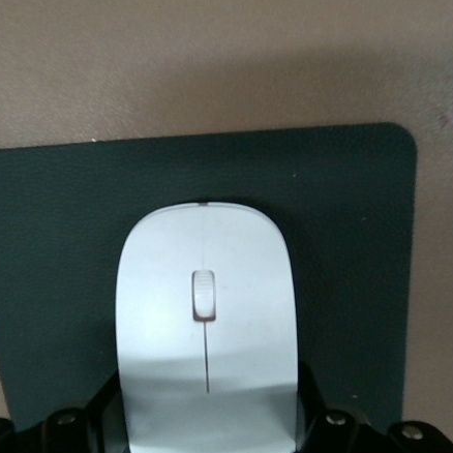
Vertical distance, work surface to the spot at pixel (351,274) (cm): 0.0
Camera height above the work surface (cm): 14.5
